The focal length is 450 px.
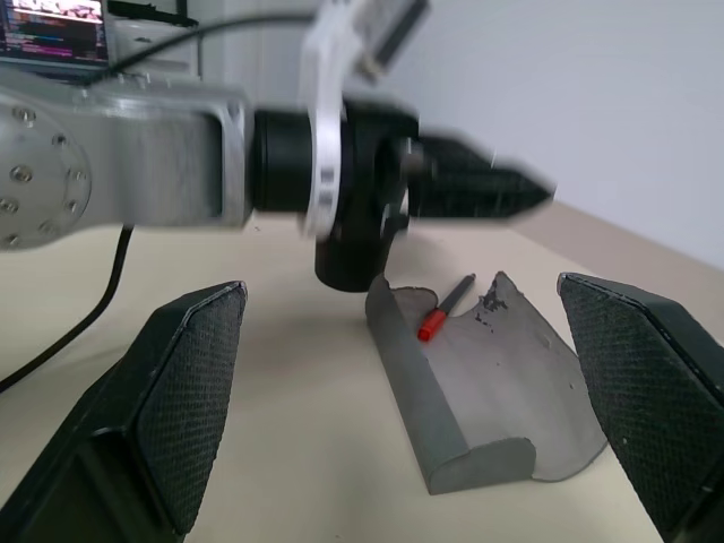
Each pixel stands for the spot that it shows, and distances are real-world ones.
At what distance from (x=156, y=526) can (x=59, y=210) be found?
13.9cm

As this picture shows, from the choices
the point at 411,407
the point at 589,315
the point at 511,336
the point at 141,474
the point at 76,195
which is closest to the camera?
the point at 141,474

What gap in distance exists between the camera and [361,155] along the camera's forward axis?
19.9 cm

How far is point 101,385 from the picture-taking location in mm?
62

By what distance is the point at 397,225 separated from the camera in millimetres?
216

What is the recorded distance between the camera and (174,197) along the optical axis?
0.591 feet

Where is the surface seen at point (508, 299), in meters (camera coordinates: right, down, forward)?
(0.114, 0.021, 0.341)

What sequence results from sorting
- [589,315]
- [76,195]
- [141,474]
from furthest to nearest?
[76,195]
[589,315]
[141,474]

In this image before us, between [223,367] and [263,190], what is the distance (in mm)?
121

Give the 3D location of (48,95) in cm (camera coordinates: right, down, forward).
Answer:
(-10.5, -6.0, 15.0)

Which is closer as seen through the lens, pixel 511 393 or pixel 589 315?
pixel 589 315

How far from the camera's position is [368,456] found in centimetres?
22.7

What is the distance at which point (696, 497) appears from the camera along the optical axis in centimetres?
6.1

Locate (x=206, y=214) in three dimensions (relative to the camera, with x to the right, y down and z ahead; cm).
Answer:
(-6.4, -2.4, 19.0)

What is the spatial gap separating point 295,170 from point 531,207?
11.3 cm

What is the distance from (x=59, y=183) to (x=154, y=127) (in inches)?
1.52

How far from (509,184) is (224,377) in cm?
16.2

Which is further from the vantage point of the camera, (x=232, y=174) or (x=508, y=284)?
(x=508, y=284)

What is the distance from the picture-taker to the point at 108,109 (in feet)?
0.517

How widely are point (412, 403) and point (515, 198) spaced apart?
0.119 meters

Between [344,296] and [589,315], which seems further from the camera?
[344,296]

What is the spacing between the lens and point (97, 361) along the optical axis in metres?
0.257

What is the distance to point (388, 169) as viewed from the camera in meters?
0.200
